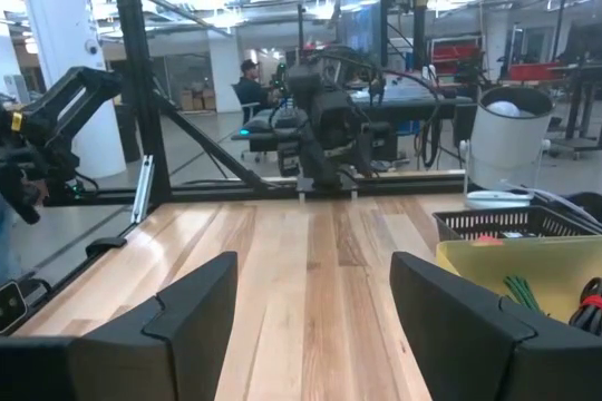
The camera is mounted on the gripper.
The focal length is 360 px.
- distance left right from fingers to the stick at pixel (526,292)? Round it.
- 24 centimeters to the right
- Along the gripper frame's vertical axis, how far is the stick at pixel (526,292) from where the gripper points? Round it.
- 16 centimeters down
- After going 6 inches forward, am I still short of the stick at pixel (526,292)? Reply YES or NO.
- YES
